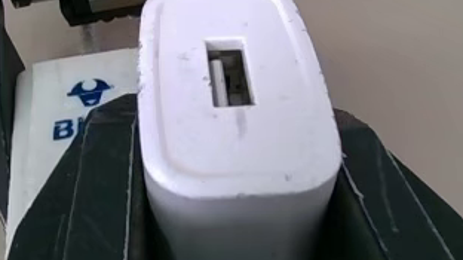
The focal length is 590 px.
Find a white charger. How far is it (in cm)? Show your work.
Location: (236, 153)
Edge pixels: (146, 179), (341, 163)
Size in the image = sqrt((341 - 146)**2 + (179 - 163)**2) = 196 px
True size ~ 2.2 cm
Distance from the camera = focal length * true size / size in the image = 590 * 2.2 / 196 = 6.6 cm
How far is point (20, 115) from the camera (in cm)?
13.4
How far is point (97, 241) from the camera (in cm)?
6.1
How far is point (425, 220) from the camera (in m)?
0.06
